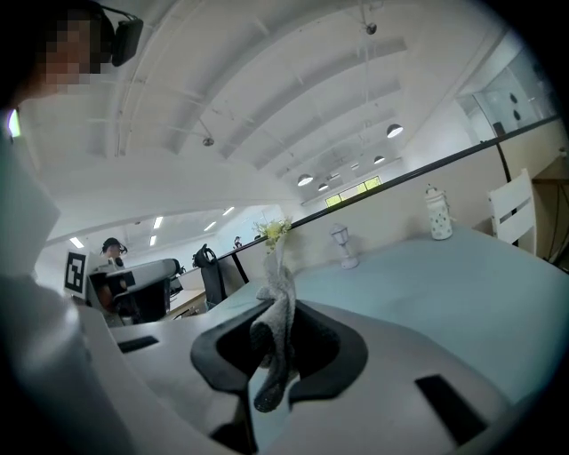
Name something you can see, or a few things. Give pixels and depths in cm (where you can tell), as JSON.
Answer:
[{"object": "white jar", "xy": [435, 218]}, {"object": "white lamp", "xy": [345, 245], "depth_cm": 51.2}, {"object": "grey cloth", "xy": [284, 283]}]

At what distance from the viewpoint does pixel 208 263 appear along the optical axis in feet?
2.991

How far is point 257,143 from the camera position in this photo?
3.304 meters

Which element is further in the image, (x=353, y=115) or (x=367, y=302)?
(x=353, y=115)

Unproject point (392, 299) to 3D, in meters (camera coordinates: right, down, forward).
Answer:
(0.253, 0.157, 0.244)

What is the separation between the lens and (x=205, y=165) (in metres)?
2.875

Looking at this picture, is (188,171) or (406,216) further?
(188,171)

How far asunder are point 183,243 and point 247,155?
451.5 centimetres

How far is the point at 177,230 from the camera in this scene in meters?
4.731

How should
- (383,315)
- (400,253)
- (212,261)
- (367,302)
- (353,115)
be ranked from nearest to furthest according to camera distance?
1. (383,315)
2. (367,302)
3. (400,253)
4. (212,261)
5. (353,115)

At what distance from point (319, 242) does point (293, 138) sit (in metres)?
4.169

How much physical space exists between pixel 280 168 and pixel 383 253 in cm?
510.0

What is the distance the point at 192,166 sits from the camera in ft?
8.478

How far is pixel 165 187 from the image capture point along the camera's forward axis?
2063mm

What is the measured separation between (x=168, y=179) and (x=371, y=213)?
3.310 meters

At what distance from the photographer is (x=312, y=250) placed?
69.1 centimetres

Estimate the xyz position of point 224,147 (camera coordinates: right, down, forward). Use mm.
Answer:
(-1525, -2173, 2932)

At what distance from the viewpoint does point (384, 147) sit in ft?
13.767
